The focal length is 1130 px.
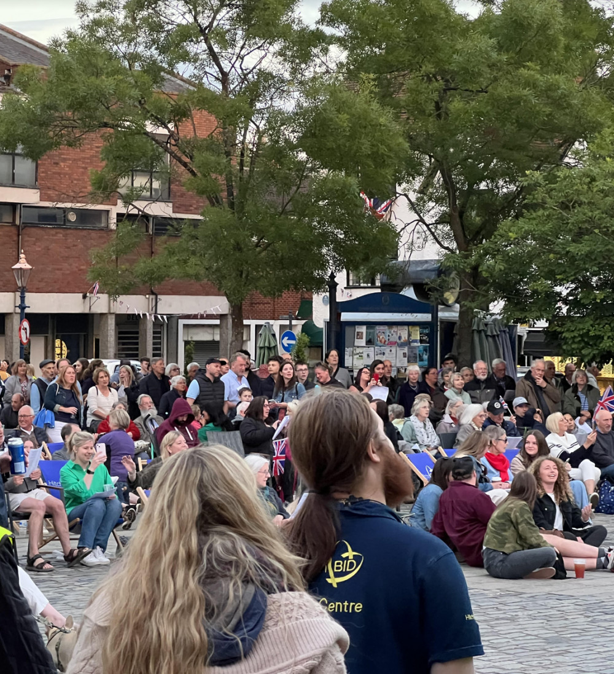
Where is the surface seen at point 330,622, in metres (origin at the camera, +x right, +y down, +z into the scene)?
(0.05, 0.58, 2.29)

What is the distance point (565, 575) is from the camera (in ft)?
34.6

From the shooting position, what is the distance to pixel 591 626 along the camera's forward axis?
8.20m

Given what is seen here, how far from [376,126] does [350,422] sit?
65.7 ft

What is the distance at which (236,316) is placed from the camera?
79.0 feet

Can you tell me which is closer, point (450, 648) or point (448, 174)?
point (450, 648)

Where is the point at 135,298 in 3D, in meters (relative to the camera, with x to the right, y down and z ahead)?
(-6.36, -1.43, 41.81)

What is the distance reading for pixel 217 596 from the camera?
89.0 inches

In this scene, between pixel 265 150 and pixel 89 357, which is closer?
pixel 265 150

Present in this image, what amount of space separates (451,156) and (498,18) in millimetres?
3117

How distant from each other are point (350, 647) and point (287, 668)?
0.56 meters

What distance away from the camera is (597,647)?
7.55 meters

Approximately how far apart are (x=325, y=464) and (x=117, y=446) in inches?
418

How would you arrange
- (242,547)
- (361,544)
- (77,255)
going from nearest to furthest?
(242,547) < (361,544) < (77,255)

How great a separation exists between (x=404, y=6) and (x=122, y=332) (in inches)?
838

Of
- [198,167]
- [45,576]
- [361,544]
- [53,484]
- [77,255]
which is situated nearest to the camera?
[361,544]

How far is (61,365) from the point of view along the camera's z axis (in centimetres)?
1689

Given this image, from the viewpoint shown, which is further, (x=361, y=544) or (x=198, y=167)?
(x=198, y=167)

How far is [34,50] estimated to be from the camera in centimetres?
4547

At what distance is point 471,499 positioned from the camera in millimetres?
10648

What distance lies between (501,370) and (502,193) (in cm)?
751

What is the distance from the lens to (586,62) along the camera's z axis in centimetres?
2606

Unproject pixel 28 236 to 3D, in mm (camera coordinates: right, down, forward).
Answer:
(-9777, -3514, 39625)
